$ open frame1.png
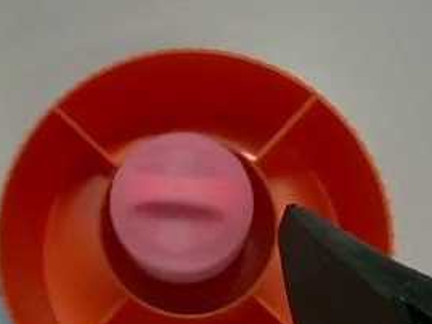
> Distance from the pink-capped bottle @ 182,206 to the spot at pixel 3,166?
18.0 centimetres
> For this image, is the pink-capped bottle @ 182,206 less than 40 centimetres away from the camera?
yep
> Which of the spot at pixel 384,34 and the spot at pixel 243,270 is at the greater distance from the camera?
the spot at pixel 384,34
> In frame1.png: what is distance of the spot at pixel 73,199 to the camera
27.1 centimetres
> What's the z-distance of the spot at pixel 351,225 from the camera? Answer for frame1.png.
25.9 centimetres
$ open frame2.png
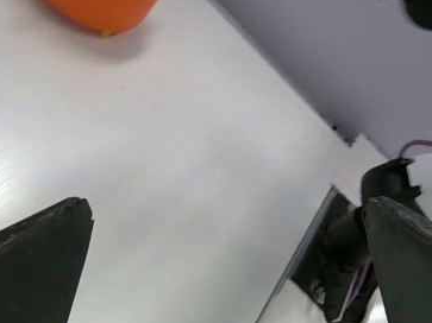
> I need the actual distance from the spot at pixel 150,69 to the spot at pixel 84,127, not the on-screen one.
14.6 centimetres
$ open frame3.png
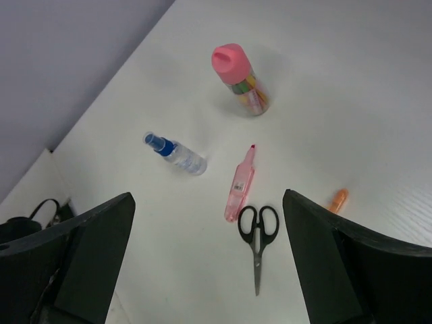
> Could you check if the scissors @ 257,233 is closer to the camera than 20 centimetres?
nope
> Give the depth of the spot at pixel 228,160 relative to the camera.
41.9 centimetres
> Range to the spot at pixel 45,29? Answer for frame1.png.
35.6 centimetres
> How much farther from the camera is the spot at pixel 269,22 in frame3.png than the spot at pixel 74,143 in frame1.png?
20.4 centimetres
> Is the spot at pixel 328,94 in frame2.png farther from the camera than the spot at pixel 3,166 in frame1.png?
yep
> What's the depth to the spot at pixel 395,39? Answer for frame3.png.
35.9 centimetres
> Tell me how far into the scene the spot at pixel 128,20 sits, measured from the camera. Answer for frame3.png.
57.9 centimetres
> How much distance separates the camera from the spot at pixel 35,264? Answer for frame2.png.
11.5 centimetres
